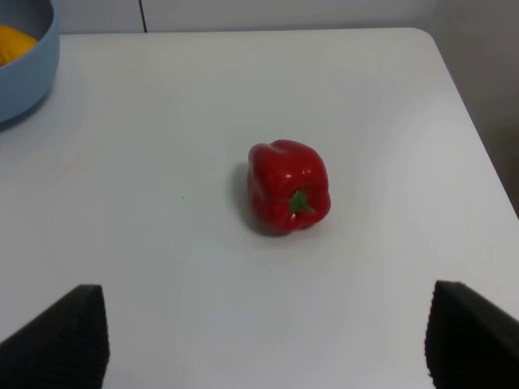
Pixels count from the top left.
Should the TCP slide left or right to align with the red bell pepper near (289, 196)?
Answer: right
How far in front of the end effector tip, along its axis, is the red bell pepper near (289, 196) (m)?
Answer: 0.304 m
